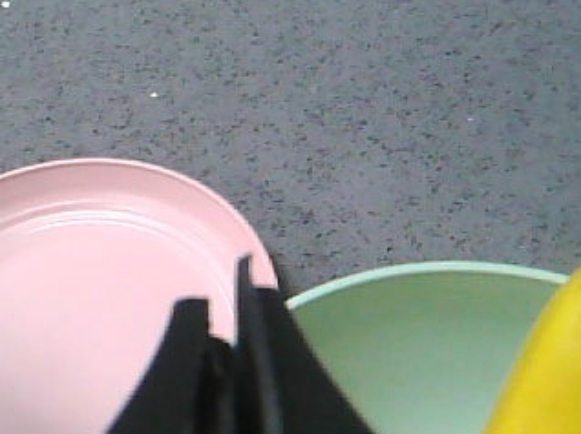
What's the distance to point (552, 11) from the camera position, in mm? 534mm
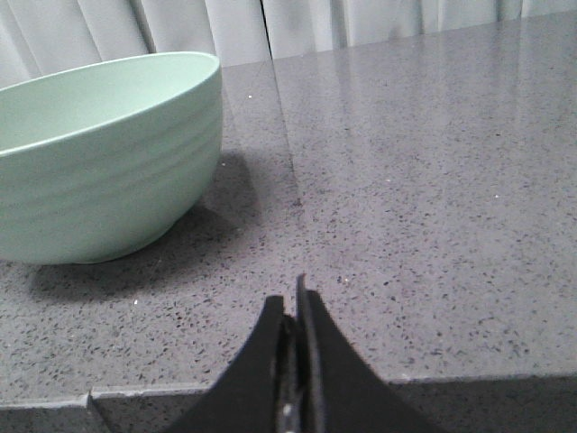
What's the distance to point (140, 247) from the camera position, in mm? 283mm
